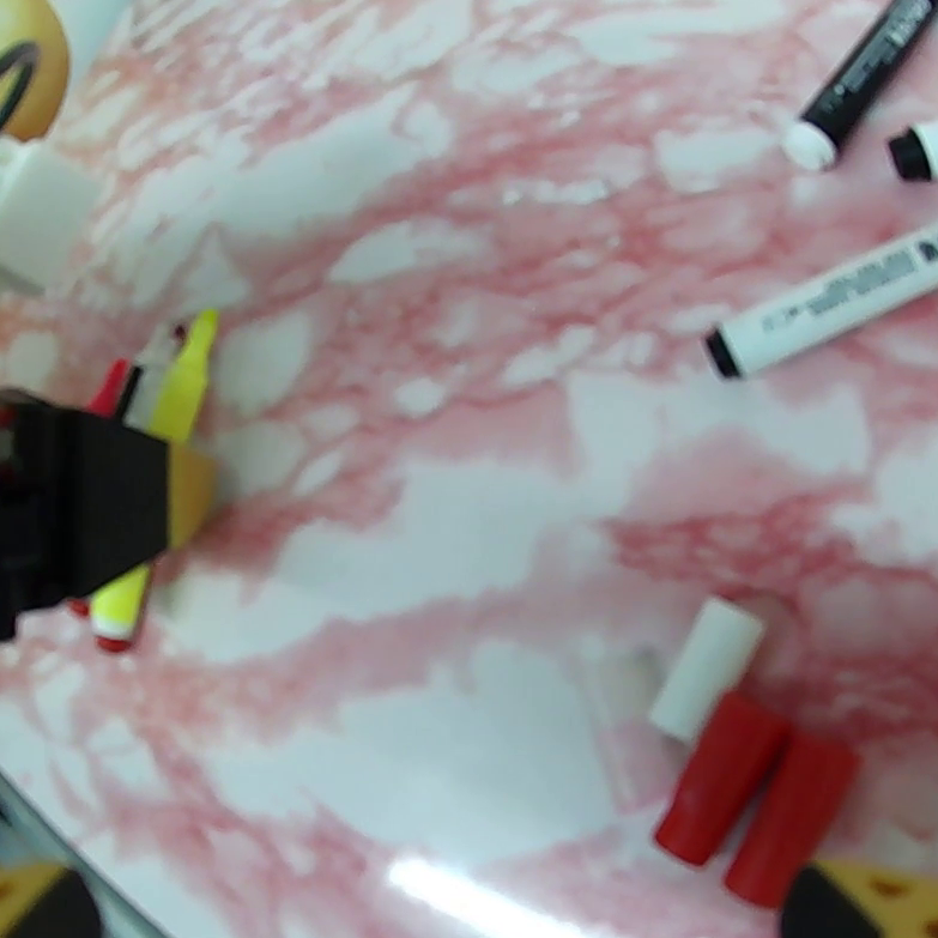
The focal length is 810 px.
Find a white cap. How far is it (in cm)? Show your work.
Location: (720, 647)
Opposite edges: (673, 737), (739, 609)
Apparent span = sqrt((739 - 673)^2 + (737 - 609)^2) = 144 px
Actual span ≈ 3.1 cm
Depth = focal length * actual span / apparent span = 810 * 3.1 / 144 = 17.4 cm
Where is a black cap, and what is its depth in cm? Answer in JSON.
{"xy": [906, 149], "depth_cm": 16.3}
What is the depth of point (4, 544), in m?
0.191
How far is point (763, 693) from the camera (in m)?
0.170
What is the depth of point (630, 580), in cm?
19.5
